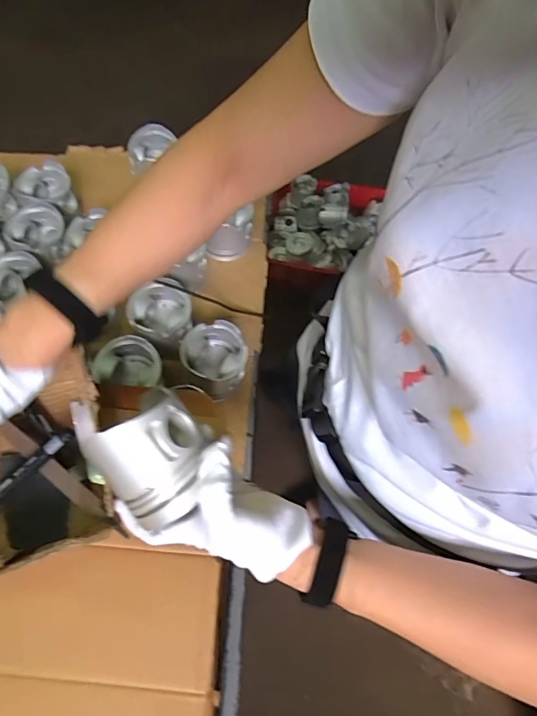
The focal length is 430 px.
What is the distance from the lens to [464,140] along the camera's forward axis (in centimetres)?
21.9

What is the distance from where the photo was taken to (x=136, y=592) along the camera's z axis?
0.423 meters

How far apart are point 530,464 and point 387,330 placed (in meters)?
0.123

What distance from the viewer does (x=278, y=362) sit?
1.169 metres

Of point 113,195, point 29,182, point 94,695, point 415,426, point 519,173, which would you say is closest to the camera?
point 519,173

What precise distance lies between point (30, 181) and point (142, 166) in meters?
0.196

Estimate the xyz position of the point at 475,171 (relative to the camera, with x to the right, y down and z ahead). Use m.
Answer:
(0.093, -0.086, 0.212)

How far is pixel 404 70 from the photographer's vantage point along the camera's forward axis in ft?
0.808

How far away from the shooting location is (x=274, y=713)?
40.25 inches

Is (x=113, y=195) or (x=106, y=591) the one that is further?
(x=113, y=195)

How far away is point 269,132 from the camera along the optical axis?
32.3cm

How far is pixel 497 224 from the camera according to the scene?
21.0 cm

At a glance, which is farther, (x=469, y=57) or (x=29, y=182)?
(x=29, y=182)

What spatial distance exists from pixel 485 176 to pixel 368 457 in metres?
0.235

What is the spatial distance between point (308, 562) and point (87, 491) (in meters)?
0.218

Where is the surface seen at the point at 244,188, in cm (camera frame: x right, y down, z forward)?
(-2.3, -14.0, 35.4)

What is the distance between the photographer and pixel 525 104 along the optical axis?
0.635 feet

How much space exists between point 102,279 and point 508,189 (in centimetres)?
26.6

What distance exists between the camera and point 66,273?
0.317 metres

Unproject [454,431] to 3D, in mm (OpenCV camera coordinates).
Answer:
(98, 40, 249)

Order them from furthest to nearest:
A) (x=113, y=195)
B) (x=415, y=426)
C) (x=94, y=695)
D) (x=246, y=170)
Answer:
(x=113, y=195) → (x=94, y=695) → (x=246, y=170) → (x=415, y=426)

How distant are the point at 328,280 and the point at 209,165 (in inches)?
38.85

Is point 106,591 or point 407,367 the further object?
point 106,591
